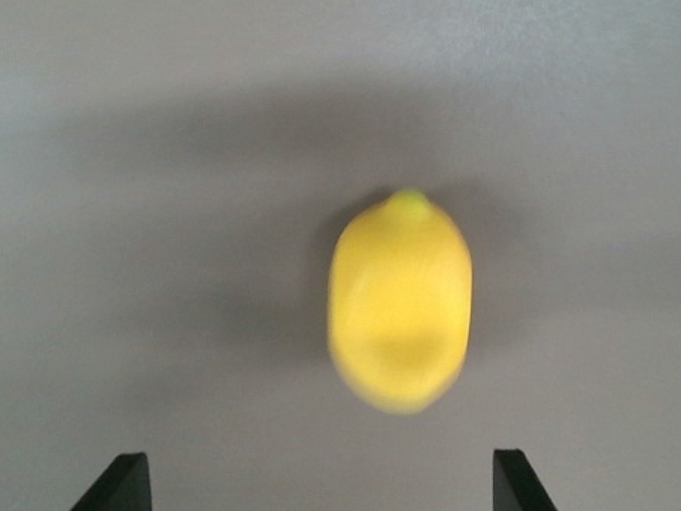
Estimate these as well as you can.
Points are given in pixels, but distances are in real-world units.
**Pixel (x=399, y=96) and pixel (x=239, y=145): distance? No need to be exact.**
3 inches.

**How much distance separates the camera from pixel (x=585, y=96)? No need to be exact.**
9 inches.

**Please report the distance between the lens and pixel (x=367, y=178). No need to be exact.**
10 inches.

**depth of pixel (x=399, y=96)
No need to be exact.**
10 inches.

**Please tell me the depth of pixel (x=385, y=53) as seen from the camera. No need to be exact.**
10 inches.

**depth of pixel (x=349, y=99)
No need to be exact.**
10 inches.

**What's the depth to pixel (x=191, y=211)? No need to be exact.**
11 inches.

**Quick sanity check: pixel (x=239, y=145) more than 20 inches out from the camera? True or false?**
False.

